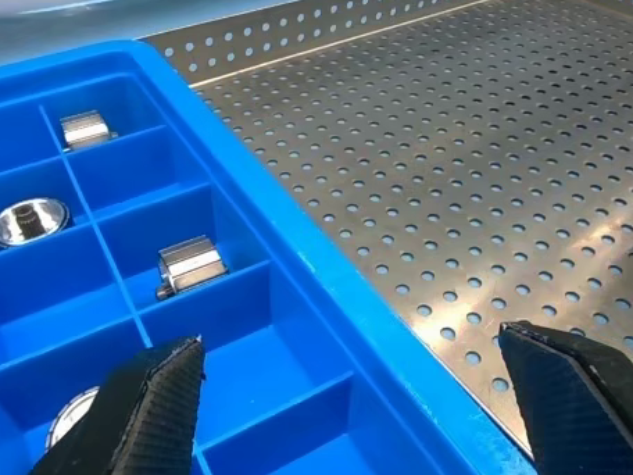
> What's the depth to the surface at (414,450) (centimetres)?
14.9 centimetres
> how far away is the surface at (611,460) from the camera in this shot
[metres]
0.069 metres
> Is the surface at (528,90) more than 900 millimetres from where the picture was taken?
No
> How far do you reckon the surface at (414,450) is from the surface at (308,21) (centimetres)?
38.0 centimetres
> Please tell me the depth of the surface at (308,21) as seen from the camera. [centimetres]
44.8 centimetres
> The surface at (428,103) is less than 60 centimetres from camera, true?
Yes
